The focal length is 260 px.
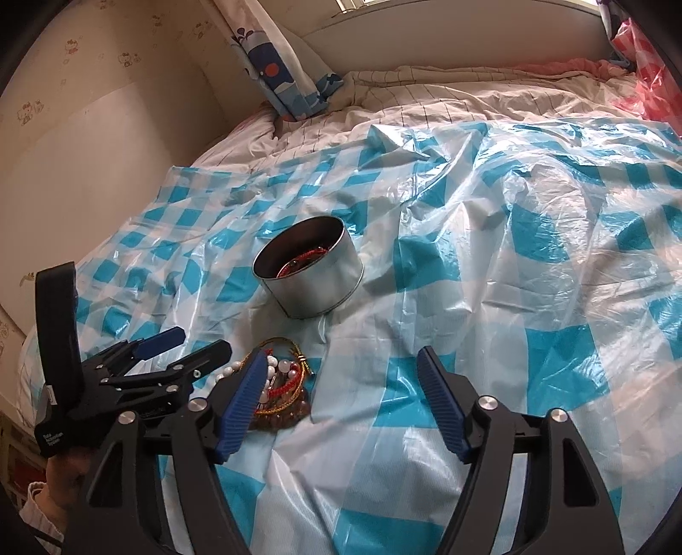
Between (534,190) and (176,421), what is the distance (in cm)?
30.2

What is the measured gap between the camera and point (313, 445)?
0.465 ft

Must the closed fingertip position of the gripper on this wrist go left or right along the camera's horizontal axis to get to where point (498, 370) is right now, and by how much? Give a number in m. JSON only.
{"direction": "right", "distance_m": 0.081}

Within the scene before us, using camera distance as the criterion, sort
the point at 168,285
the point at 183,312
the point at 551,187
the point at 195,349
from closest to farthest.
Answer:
the point at 551,187
the point at 195,349
the point at 183,312
the point at 168,285

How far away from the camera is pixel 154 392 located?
10.7cm

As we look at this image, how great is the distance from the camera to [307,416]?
0.169 metres

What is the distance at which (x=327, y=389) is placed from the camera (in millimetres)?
178

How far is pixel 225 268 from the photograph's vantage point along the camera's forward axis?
1.104ft

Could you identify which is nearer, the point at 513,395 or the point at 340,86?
the point at 513,395

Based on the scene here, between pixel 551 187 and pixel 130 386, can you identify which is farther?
pixel 551 187

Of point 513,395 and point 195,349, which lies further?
point 195,349

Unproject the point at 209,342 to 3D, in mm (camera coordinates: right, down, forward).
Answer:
(-145, 61, 256)

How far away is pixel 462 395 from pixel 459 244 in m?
0.154

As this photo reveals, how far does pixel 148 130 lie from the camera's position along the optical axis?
0.704m

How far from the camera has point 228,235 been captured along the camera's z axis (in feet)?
1.403

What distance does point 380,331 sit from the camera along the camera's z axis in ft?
0.634

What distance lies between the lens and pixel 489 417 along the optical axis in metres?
0.064

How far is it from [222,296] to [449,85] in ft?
2.902

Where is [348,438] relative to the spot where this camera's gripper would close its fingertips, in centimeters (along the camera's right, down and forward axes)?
(0.2, 5.5, 1.0)

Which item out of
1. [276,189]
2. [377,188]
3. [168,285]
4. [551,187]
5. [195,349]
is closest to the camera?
[551,187]

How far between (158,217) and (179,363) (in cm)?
57.6

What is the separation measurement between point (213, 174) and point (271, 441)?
70.9 centimetres

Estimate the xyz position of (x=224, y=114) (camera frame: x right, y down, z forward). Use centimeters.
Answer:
(-61.5, -89.5, 104.7)

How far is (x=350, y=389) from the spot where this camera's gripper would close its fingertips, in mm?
55

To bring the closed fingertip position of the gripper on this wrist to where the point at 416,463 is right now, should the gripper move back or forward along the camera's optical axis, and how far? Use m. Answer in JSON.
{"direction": "back", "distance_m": 0.018}

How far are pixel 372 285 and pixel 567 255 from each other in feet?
0.552

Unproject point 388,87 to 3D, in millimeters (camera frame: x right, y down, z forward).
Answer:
(164, -711, 732)
